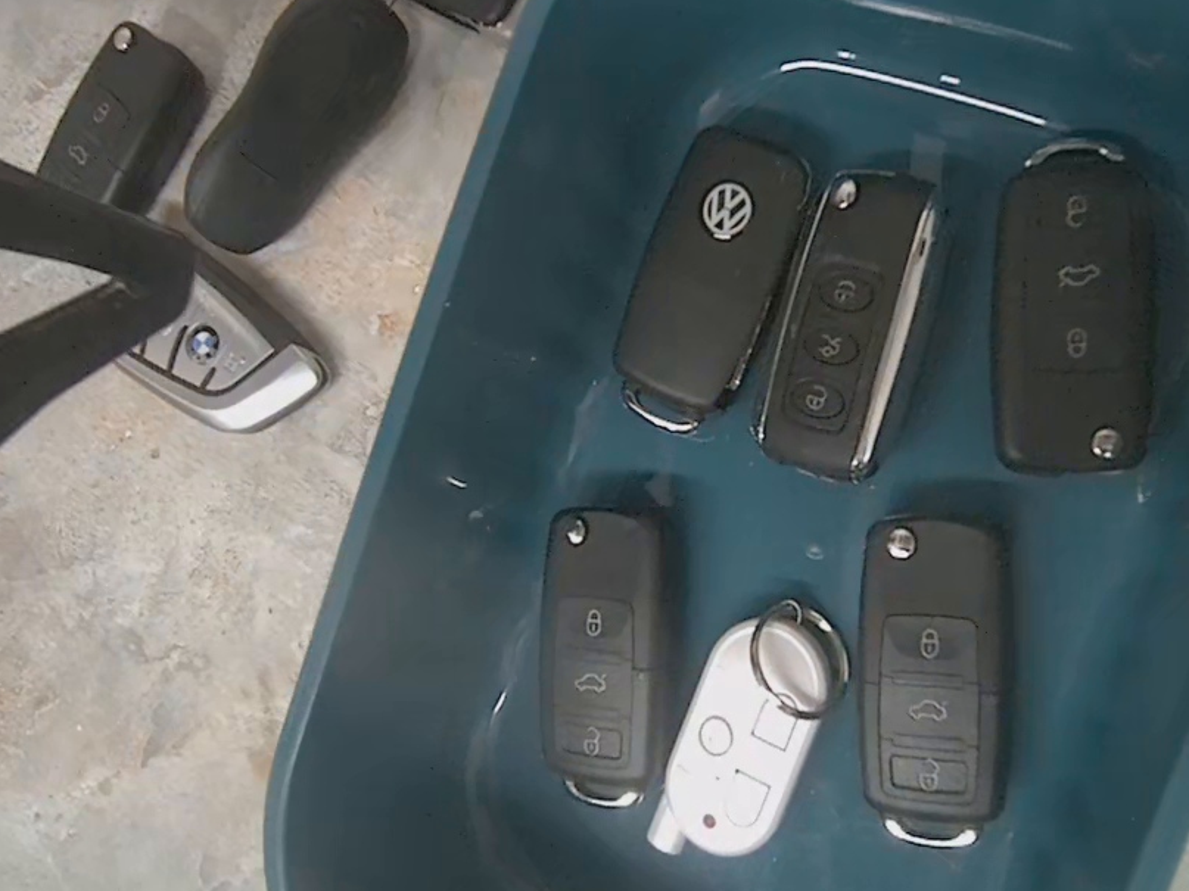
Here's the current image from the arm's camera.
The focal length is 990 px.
Input: Working right-to-left across the frame, which of the silver car key located at (236, 365) and the smooth black car key located at (600, 623) gets handled last, the silver car key located at (236, 365) or the smooth black car key located at (600, 623)?
[a] the smooth black car key [b] the silver car key
Output: [b]
Input: Does a push to the left in the image carry the silver car key located at (236, 365) away from or toward the smooth black car key located at (600, 623)?
[a] away from [b] toward
Output: [a]
Input: Suppose the photo is turned upside down. Does the silver car key located at (236, 365) end up nearer the bottom than the smooth black car key located at (600, 623)?
[a] yes [b] no
Output: [a]
